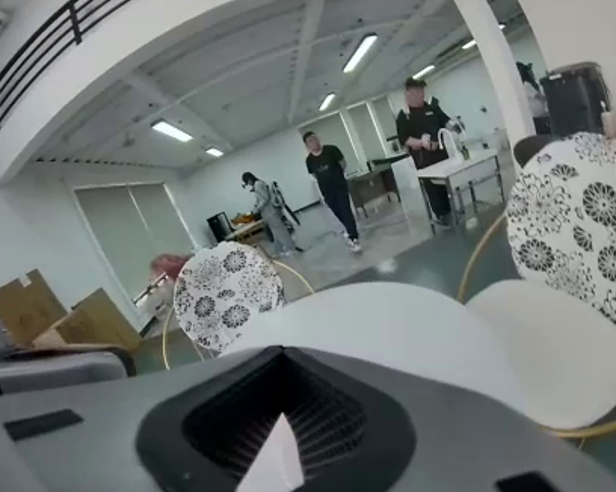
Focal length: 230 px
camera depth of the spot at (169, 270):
12 feet
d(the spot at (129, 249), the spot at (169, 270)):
3 feet
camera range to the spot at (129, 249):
10 feet
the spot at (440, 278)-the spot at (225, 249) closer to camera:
the spot at (225, 249)
